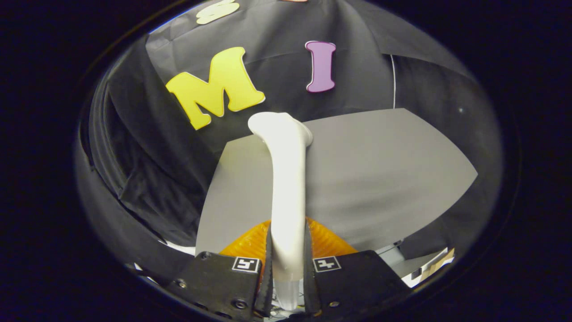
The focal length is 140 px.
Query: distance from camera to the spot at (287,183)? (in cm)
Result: 13.0
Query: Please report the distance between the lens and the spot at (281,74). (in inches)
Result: 18.2
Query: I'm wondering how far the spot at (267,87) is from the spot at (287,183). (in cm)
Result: 51.5
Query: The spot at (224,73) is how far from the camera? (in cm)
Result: 38.5
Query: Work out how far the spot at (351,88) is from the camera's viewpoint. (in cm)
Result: 54.6
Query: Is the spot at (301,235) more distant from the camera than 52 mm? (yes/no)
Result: yes
